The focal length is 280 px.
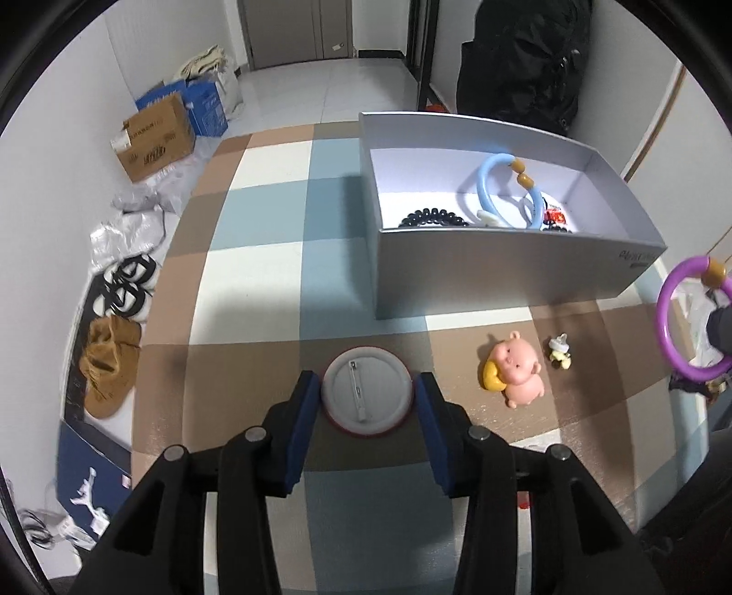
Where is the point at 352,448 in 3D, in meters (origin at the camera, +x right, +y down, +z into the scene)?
(-0.005, 0.059, 0.111)

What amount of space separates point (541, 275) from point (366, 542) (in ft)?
0.470

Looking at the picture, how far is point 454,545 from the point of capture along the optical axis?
0.088 m

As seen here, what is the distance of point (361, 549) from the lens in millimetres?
89

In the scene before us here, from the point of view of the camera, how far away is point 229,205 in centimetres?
17.7

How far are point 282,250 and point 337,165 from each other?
91 millimetres

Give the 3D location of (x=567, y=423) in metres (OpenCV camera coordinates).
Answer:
(0.106, 0.058, 0.111)

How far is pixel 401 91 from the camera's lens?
1191mm

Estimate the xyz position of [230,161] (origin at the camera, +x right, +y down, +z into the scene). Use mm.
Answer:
(-120, -133, 204)

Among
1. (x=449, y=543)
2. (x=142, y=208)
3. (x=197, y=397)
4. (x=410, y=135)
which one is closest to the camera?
(x=449, y=543)

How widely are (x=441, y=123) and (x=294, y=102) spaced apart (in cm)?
144.0

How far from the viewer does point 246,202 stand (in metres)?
0.178

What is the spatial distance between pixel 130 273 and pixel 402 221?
77.4 centimetres

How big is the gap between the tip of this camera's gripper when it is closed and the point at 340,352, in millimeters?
20

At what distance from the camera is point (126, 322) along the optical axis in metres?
0.524

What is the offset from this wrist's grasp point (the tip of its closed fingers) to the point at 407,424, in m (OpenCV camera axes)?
(0.019, 0.015, -0.015)

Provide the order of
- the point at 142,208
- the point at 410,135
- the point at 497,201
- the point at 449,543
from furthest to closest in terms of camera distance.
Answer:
the point at 142,208 → the point at 497,201 → the point at 410,135 → the point at 449,543

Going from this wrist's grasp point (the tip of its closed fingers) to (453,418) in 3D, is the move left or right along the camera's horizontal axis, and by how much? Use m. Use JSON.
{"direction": "right", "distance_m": 0.028}

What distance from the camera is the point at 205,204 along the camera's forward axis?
0.587ft

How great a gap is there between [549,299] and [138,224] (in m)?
1.005

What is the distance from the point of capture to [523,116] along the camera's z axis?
0.331 metres

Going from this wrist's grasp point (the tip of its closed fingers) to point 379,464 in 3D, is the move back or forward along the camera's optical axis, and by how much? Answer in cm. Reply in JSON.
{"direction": "back", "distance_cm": 2.2}

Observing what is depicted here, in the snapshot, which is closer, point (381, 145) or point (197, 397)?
point (197, 397)

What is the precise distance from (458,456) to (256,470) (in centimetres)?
5.3

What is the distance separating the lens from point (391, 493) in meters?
0.102

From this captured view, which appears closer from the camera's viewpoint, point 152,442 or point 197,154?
point 152,442
